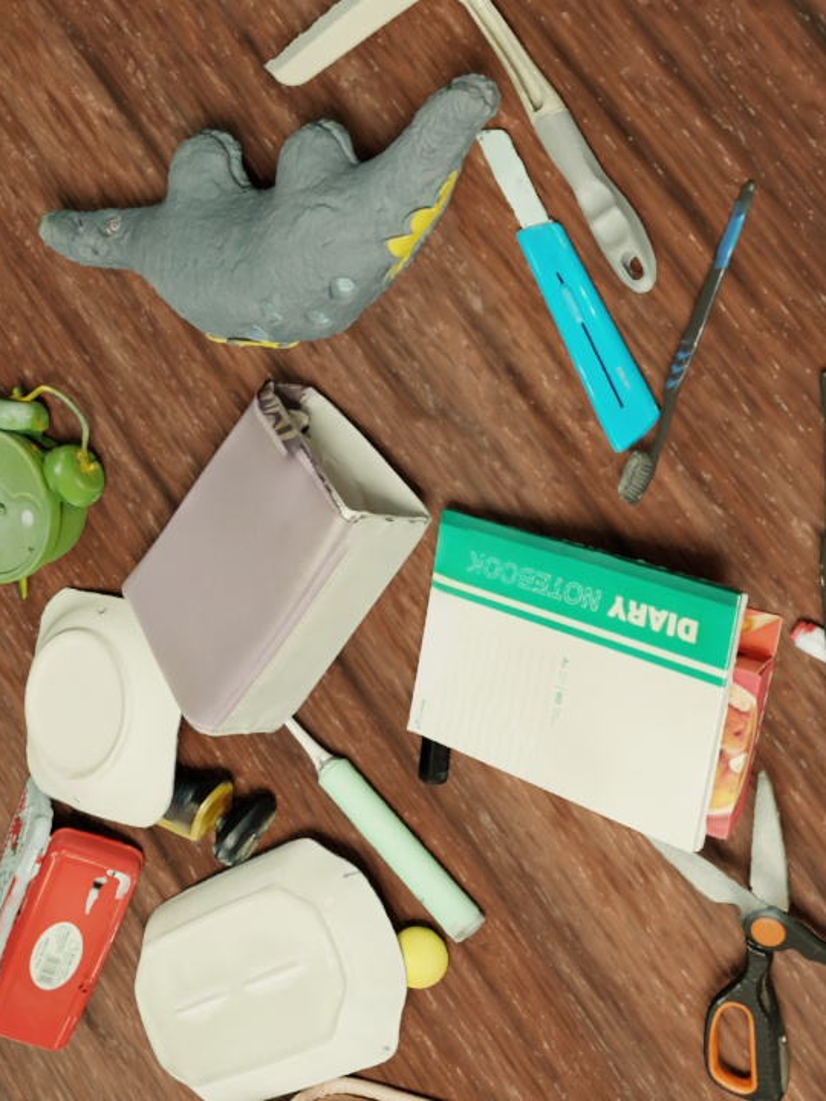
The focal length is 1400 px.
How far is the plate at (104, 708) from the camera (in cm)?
103.5
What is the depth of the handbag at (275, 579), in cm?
92.2
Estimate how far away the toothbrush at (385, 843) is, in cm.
95.9
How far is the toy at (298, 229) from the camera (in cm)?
87.7
